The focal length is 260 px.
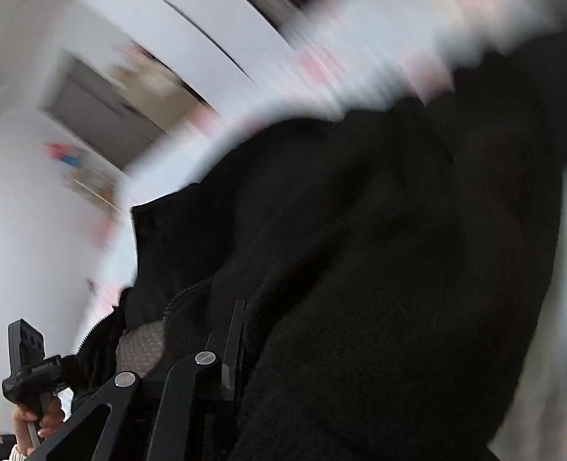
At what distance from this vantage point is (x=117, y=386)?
0.06m

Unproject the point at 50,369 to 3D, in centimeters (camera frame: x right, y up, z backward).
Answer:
(-35.1, -20.9, -23.8)

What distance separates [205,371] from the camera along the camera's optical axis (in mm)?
75

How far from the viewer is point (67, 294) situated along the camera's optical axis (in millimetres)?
1742

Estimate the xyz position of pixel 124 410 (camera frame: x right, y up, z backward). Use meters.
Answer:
(-0.043, -0.050, -0.050)

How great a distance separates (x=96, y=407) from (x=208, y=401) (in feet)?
0.12

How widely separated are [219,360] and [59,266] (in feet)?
8.66

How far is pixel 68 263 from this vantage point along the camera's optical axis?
1849mm

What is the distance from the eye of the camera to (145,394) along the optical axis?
64mm

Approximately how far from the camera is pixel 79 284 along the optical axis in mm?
1888

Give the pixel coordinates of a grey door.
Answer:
[100,108]

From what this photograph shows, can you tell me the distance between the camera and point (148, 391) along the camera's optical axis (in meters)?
0.07

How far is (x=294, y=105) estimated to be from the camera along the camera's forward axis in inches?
29.24

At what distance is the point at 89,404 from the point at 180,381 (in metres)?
0.03

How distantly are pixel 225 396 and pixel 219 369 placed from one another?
1.3 cm
